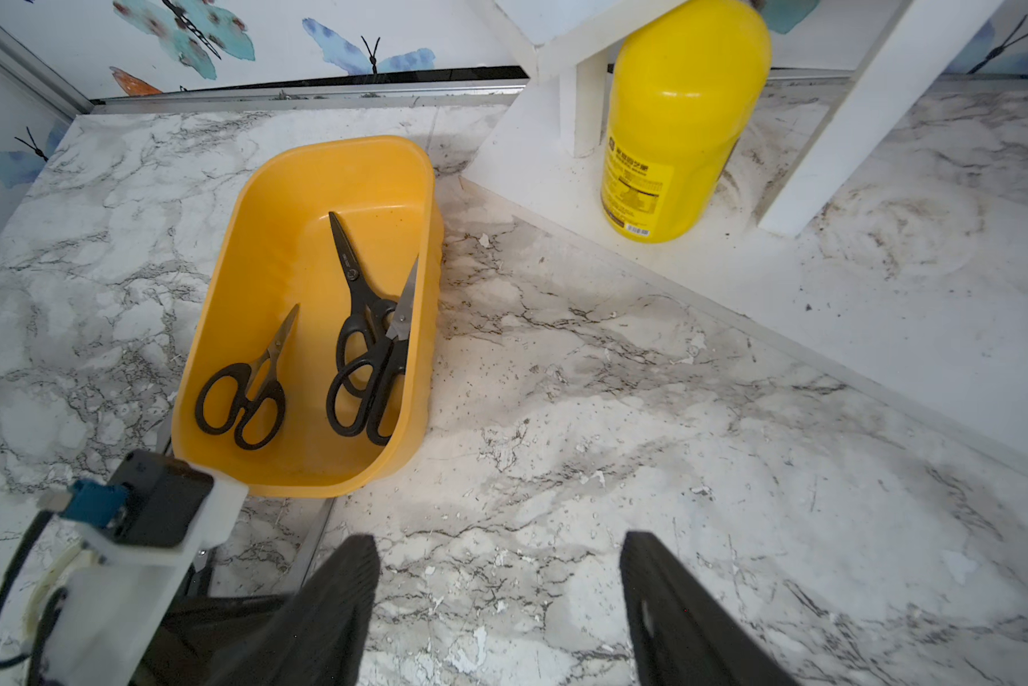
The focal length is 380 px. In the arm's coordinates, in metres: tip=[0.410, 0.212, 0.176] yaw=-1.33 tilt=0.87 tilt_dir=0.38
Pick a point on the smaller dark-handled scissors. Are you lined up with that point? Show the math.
Smaller dark-handled scissors: at (243, 373)
Spot straight below the gripper: (531, 532)
Gap right in the image ≈ -0.203 m
Gap up in the image ≈ 0.096 m
Image right, in the arm's axes = (cos(yaw), sin(yaw)) = (cos(-1.33), sin(-1.33)) = (0.238, -0.971)
Image up, in the arm's axes = (-sin(yaw), cos(yaw)) = (0.971, 0.238)
Move = gap right × image right + gap up × image up = -0.203 × (0.238, -0.971) + 0.096 × (0.971, 0.238) = (0.045, 0.220) m
Goal = tip + move = (0.410, 0.212) + (0.045, 0.220) = (0.455, 0.432) m
Distance to move = √(0.045² + 0.220²) = 0.225 m
Lined up (within 0.02 m)? 0.225 ≥ 0.02, so no
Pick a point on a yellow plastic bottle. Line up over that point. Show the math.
Yellow plastic bottle: at (692, 65)
Spot straight below the gripper: (531, 532)
Gap right in the image ≈ 0.091 m
Gap up in the image ≈ 0.190 m
Image right, in the arm's axes = (cos(yaw), sin(yaw)) = (cos(-1.33), sin(-1.33)) = (0.238, -0.971)
Image up, in the arm's axes = (-sin(yaw), cos(yaw)) = (0.971, 0.238)
Move = gap right × image right + gap up × image up = 0.091 × (0.238, -0.971) + 0.190 × (0.971, 0.238) = (0.206, -0.043) m
Goal = tip + move = (0.410, 0.212) + (0.206, -0.043) = (0.616, 0.169) m
Distance to move = √(0.206² + (-0.043)²) = 0.210 m
Lined up to begin with (within 0.02 m)? 0.210 ≥ 0.02, so no
